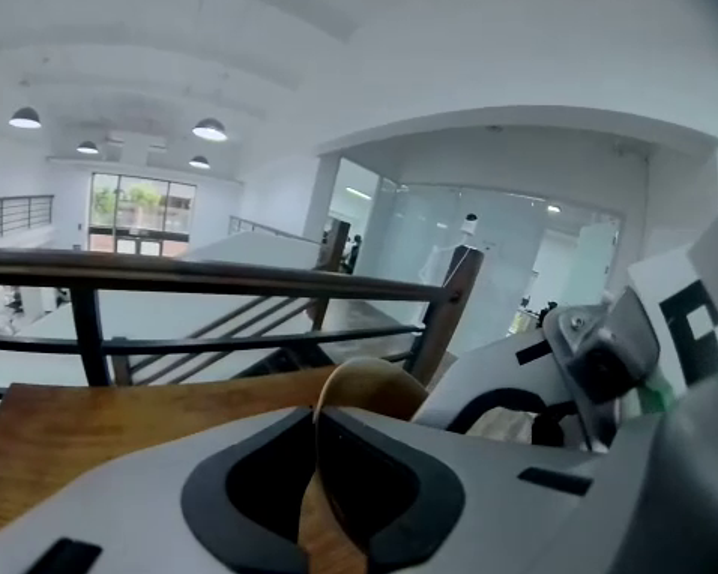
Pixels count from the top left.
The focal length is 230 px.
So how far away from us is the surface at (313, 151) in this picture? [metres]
2.857 metres
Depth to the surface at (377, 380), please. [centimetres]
14.3 centimetres
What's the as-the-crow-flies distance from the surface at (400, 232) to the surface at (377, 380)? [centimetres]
425.9 centimetres
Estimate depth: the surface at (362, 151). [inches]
127.7 inches
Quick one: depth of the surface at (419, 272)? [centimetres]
386.0 centimetres
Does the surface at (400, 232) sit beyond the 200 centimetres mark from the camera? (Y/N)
Y
